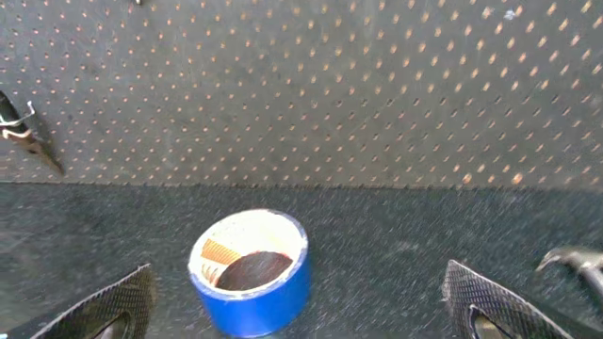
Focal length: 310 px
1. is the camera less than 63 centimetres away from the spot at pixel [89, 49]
Yes
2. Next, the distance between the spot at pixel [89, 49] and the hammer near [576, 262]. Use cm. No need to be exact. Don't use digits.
Fifty centimetres
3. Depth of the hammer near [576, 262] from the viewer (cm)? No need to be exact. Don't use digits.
Twenty-five centimetres
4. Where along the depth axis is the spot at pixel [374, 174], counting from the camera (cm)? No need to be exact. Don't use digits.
Thirty-six centimetres
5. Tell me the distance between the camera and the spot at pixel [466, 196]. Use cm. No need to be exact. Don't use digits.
Thirty-four centimetres
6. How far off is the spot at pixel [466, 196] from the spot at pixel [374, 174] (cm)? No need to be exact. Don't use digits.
Ten centimetres
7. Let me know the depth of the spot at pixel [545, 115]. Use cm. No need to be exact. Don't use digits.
Thirty centimetres
